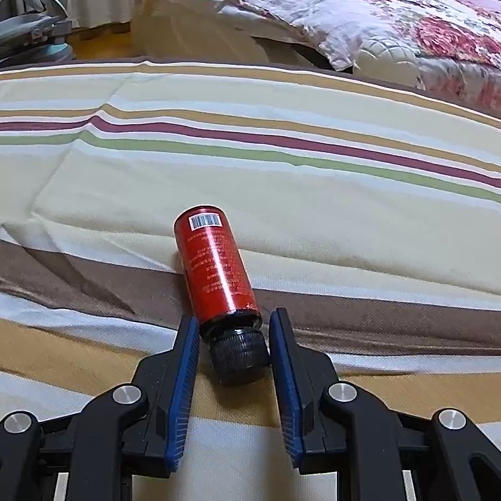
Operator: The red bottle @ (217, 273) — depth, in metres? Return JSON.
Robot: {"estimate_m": 0.134}
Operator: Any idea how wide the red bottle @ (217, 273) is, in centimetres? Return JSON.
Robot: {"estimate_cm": 2.3}
